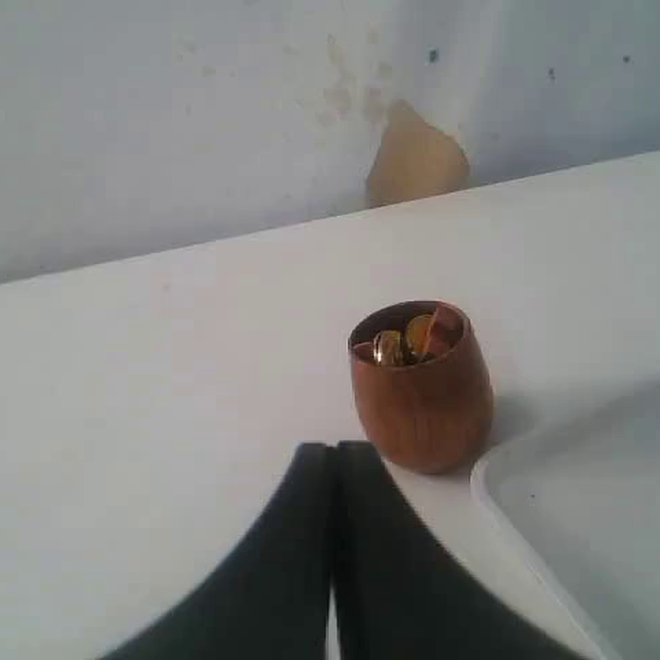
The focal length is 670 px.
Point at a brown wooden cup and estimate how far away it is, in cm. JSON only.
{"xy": [420, 387], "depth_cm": 33.4}
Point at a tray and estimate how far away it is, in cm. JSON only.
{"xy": [642, 509], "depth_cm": 31.7}
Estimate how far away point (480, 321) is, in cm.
48.8
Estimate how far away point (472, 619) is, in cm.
6.6
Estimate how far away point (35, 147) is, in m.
0.746
